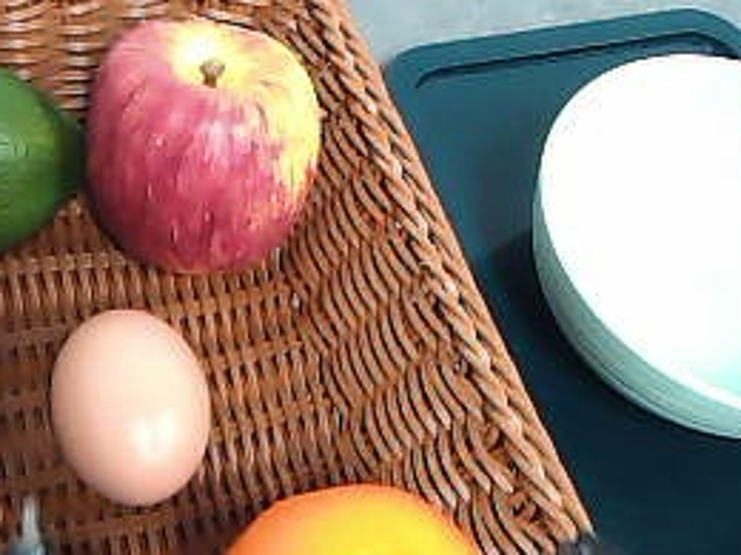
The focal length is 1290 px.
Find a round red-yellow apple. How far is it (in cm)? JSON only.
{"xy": [203, 126], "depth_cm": 36.1}
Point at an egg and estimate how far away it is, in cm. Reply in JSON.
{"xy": [126, 397], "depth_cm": 34.6}
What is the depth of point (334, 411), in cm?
40.1
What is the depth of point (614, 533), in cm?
40.6
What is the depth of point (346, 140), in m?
0.406
